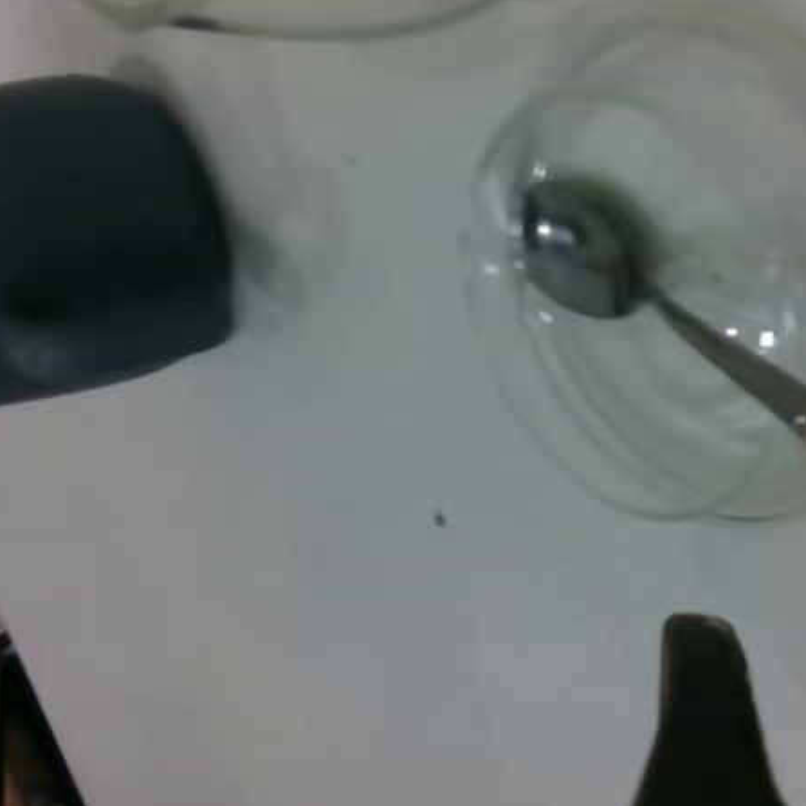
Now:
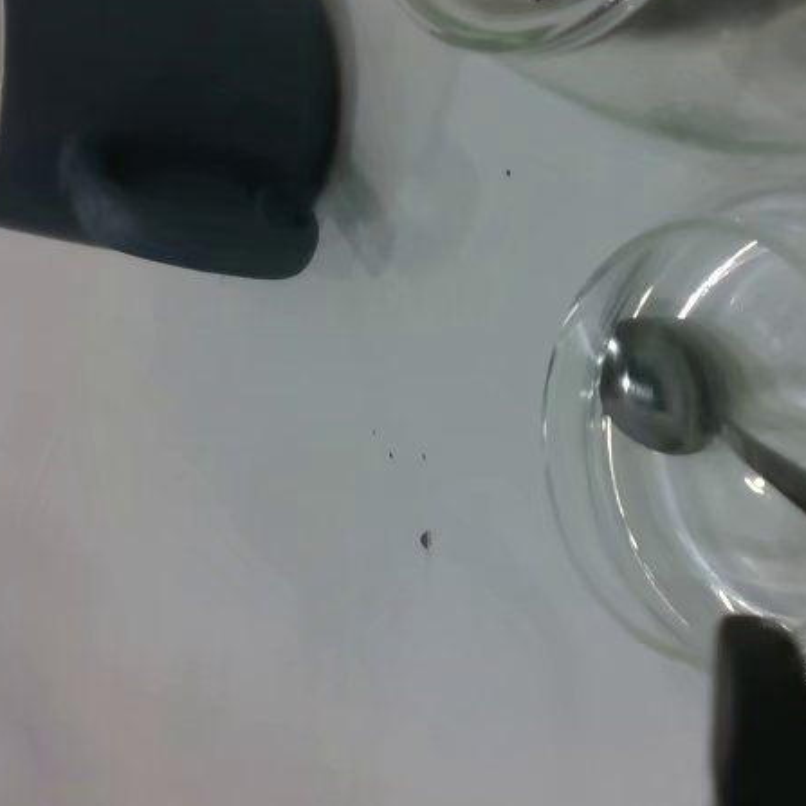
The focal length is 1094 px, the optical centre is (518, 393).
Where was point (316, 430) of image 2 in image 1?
[320, 473]
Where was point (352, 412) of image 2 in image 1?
[340, 440]
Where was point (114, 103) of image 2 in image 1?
[5, 258]
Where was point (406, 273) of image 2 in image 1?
[324, 293]
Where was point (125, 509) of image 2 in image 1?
[210, 635]
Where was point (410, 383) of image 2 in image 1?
[370, 387]
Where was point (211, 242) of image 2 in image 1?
[138, 338]
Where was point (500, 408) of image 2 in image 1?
[446, 366]
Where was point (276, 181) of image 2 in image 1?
[180, 267]
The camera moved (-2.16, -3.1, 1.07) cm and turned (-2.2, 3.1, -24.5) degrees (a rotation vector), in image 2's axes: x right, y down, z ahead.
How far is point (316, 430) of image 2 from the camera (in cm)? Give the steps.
Same point in image 1: (320, 473)
Lens distortion: small
With the camera's turn undone = (320, 473) rotated by (2.2, -3.1, 24.5) degrees = (253, 330)
Shift in y = 330 - 430 = -100 px
Pixels from centre = 330 - 393 = -63 px
Depth = (focal length * move down - pixels from centre * move ahead) / shift = (1094 * (-3.1) - (-63) * 1.07) / (-100) = (-3391.4 - (-67.41)) / (-100) = -3323.99 / (-100) = 33.2 cm
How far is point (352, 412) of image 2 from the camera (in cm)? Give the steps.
Same point in image 1: (340, 440)
Lens distortion: small
With the camera's turn undone = (340, 440) rotated by (2.2, -3.1, 24.5) degrees = (286, 308)
Shift in y = 308 - 412 = -104 px
Pixels from centre = 308 - 393 = -85 px
Depth = (focal length * move down - pixels from centre * move ahead) / shift = (1094 * (-3.1) - (-85) * 1.07) / (-104) = (-3391.4 - (-90.95)) / (-104) = -3300.45 / (-104) = 31.7 cm
